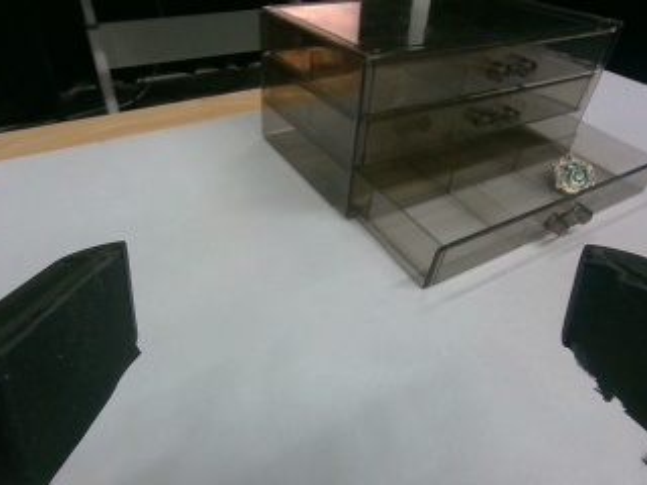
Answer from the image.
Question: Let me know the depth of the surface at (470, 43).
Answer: 0.267 m

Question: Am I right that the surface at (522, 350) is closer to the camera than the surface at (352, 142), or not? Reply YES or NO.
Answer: YES

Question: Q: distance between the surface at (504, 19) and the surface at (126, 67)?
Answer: 1.758 m

